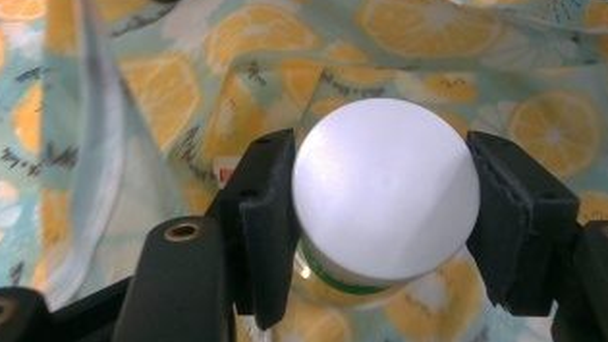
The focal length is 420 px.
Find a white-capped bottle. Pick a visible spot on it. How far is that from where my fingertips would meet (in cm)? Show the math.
Where the fingertips would meet: at (369, 186), depth ≈ 10.8 cm
White-capped bottle: at (383, 190), depth ≈ 8.3 cm
Forward = object depth - fingertip depth = 8.3 - 10.8 = -2.5 cm
Right of the fingertips ≈ 0.2 cm
Down from the fingertips ≈ 0.2 cm
Straight-line distance = sqrt(forward^2 + right^2 + down^2) = sqrt((-2.5)^2 + 0.2^2 + 0.2^2) = 2.5 cm
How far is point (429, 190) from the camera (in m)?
0.084
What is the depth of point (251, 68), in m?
0.213
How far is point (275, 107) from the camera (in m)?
0.216
